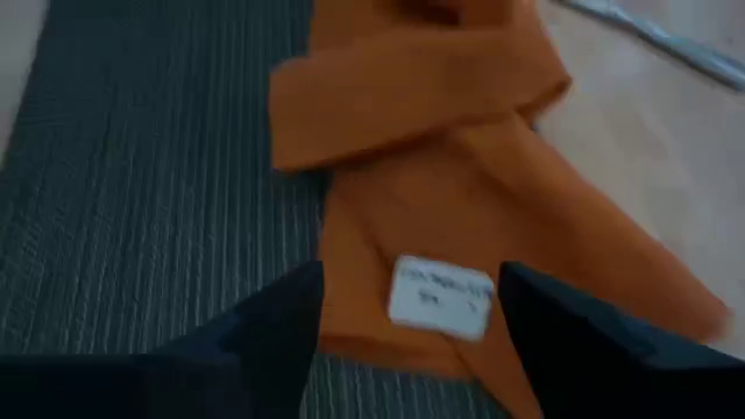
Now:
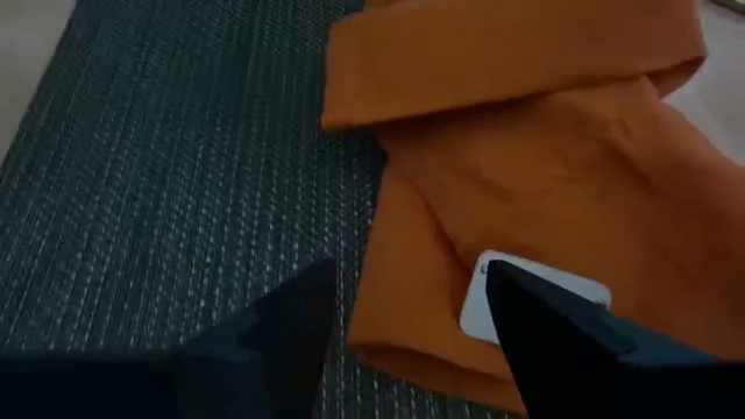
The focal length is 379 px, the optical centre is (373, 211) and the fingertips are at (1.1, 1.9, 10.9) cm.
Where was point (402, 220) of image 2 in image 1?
[343, 235]
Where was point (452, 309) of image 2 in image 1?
[381, 302]
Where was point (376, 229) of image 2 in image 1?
[324, 242]
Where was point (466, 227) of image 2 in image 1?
[390, 238]
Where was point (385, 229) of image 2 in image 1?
[331, 242]
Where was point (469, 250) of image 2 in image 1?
[392, 256]
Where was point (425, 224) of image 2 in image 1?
[360, 237]
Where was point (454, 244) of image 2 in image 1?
[381, 252]
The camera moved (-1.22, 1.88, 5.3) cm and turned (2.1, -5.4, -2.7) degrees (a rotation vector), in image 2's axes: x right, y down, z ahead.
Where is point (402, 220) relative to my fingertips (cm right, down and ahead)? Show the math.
In image 1: (343, 235)
Lens distortion: small
With the camera's turn undone = (343, 235) rotated by (-2.1, 5.4, 2.7) degrees = (377, 248)
Parallax in y = 248 - 220 = 28 px
Pixels from centre = 248 - 211 = 37 px
Depth = (focal length * move down - pixels from centre * move ahead) / parallax = (379 * 1.88 - 37 * 5.3) / 28 = (712.52 - 196.1) / 28 = 516.42 / 28 = 18.4 cm
Right of the camera = (x - centre x) * depth / focal length = (402 - 373) * 18.4 / 379 = 1.4 cm
Down from the camera = (y - centre y) * depth / focal length = (220 - 211) * 18.4 / 379 = 0.4 cm
Offset = (right, down, depth) - fingertips = (1.4, 0.4, 18.4) - (1.1, 1.9, 10.9) = (0.3, -1.5, 7.5) cm
Between the fingers? no
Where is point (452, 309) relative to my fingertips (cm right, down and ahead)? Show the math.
In image 1: (381, 302)
Lens distortion: small
With the camera's turn undone = (381, 302) rotated by (-2.1, 5.4, 2.7) degrees = (412, 319)
Parallax in x = 412 - 452 = -40 px
Pixels from centre = 412 - 373 = 39 px
Depth = (focal length * move right - pixels from centre * move ahead) / parallax = (379 * (-1.22) - 39 * 5.3) / (-40) = (-462.38 - 206.7) / (-40) = -669.08 / (-40) = 16.7 cm
Right of the camera = (x - centre x) * depth / focal length = (452 - 373) * 16.7 / 379 = 3.5 cm
Down from the camera = (y - centre y) * depth / focal length = (309 - 211) * 16.7 / 379 = 4.3 cm
Offset = (right, down, depth) - fingertips = (3.5, 4.3, 16.7) - (1.1, 1.9, 10.9) = (2.4, 2.4, 5.8) cm
Between the fingers? no
